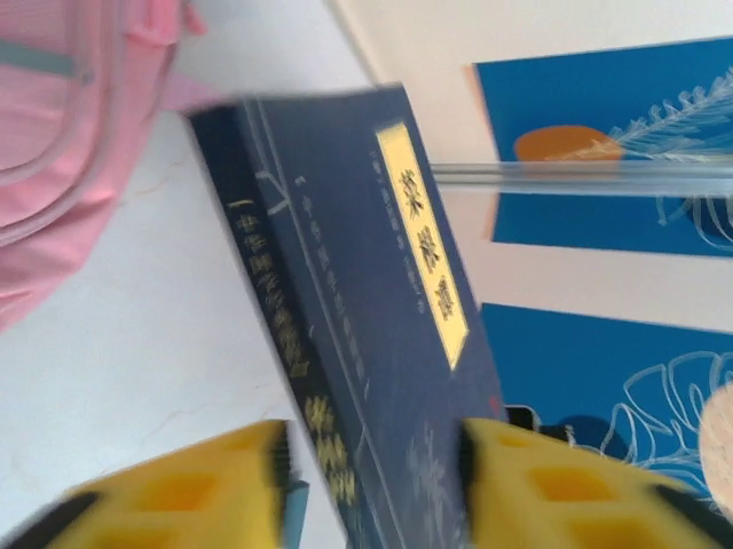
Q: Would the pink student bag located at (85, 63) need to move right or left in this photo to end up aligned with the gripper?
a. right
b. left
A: a.
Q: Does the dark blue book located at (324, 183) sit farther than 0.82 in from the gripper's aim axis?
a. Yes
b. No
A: a.
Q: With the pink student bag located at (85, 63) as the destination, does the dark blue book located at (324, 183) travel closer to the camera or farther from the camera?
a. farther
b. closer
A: a.
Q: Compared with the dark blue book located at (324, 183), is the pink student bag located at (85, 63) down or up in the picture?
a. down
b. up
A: b.
